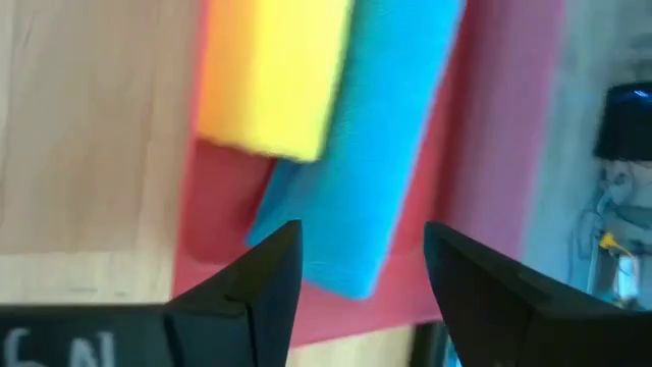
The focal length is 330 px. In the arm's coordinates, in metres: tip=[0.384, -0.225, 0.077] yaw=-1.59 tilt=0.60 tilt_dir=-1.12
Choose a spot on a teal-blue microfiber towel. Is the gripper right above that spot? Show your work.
Teal-blue microfiber towel: at (340, 193)
Where the gripper would land: (273, 204)
Offset right in the picture: about 0.024 m
Offset up in the picture: about 0.007 m
Picture right, in the arm's axes = (cos(yaw), sin(yaw)) = (cos(-1.59), sin(-1.59)) = (-0.019, -1.000)
Picture up, in the arm's axes = (-sin(yaw), cos(yaw)) = (1.000, -0.019)
Move = offset right * picture right + offset up * picture up = 0.024 * (-0.019, -1.000) + 0.007 * (1.000, -0.019) = (0.007, -0.024) m
Goal = tip + move = (0.384, -0.225) + (0.007, -0.024) = (0.391, -0.249) m
Distance to move = sqrt(0.007^2 + (-0.024)^2) = 0.025 m
Lined up (within 0.02 m)? 0.025 >= 0.02, so no
